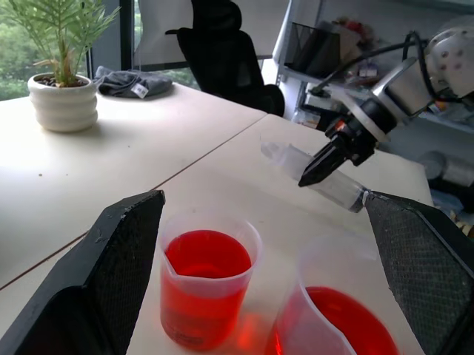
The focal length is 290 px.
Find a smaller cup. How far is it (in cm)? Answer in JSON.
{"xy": [207, 285], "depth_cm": 18.7}
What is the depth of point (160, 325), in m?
0.234
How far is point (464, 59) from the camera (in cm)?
27.0
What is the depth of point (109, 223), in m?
0.071
